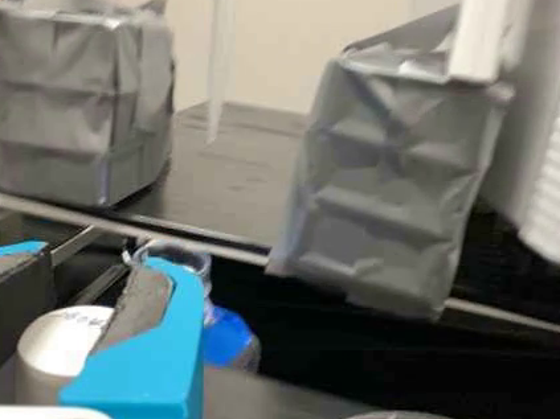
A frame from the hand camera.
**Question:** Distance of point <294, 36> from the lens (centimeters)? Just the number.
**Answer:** 85.0

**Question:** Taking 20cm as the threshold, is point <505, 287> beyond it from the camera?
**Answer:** yes

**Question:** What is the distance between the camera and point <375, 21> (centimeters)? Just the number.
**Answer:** 81.7

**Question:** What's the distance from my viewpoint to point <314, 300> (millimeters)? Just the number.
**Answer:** 570

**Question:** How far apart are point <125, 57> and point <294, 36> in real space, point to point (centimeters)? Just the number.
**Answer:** 54.8

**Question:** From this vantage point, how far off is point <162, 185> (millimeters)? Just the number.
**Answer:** 428

